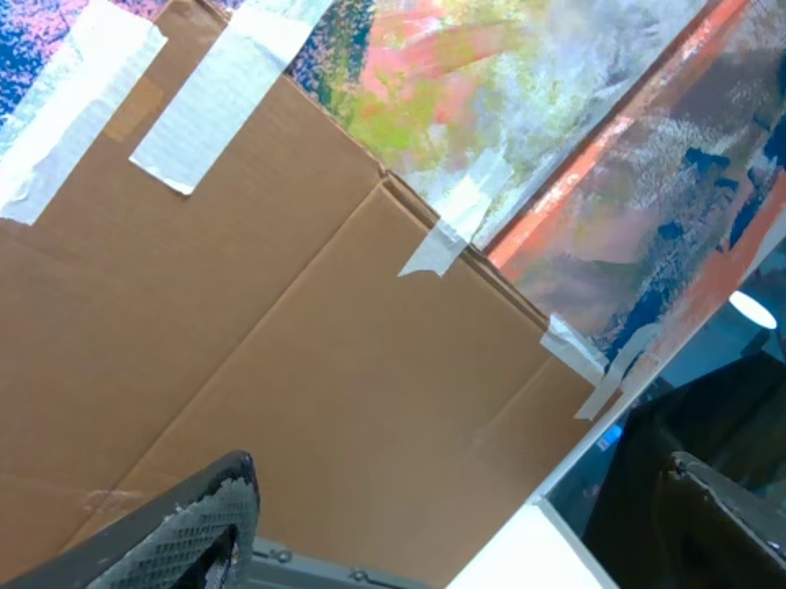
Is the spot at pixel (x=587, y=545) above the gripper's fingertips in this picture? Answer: no
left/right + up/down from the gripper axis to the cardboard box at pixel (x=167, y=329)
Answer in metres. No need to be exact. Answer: left 0.25, down 0.16
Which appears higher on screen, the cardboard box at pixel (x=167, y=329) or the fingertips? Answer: the cardboard box at pixel (x=167, y=329)
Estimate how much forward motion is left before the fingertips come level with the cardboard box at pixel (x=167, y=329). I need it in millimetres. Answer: 329
